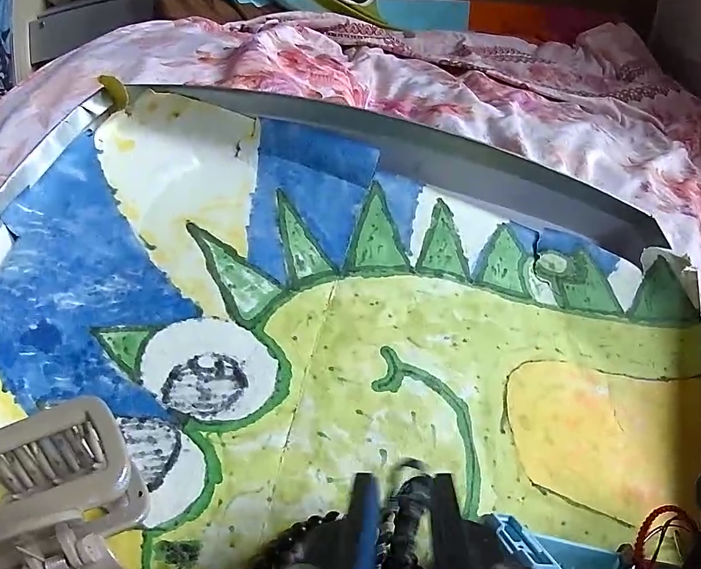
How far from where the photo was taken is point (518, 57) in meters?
1.038

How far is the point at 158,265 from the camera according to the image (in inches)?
7.45

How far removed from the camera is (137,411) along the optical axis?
146 mm

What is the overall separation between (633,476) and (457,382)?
9.0cm

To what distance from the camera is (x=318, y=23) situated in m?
0.919

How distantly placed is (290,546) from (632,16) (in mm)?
1791

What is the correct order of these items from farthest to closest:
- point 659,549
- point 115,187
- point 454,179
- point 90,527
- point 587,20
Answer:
point 587,20, point 454,179, point 115,187, point 659,549, point 90,527

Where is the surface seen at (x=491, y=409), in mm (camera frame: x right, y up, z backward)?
(56, -49, -170)

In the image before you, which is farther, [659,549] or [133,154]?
[133,154]

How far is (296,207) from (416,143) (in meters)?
0.076

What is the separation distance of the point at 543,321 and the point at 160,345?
0.172 meters

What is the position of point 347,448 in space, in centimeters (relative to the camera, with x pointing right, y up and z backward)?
(-0.2, -5.7, -15.1)

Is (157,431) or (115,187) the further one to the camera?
(115,187)

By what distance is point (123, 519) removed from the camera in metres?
0.111

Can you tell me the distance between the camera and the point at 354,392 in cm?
16.6

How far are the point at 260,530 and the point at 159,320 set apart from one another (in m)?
0.091

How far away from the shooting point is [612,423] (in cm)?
17.2

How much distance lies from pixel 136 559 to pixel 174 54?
0.424 metres

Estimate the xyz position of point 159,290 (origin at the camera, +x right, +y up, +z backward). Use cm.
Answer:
(-8.1, 0.0, -18.1)

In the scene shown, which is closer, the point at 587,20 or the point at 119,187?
the point at 119,187

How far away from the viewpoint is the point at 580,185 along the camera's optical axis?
245 millimetres

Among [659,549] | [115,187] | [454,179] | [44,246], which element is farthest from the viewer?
[454,179]

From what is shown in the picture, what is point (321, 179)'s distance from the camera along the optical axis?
9.26 inches
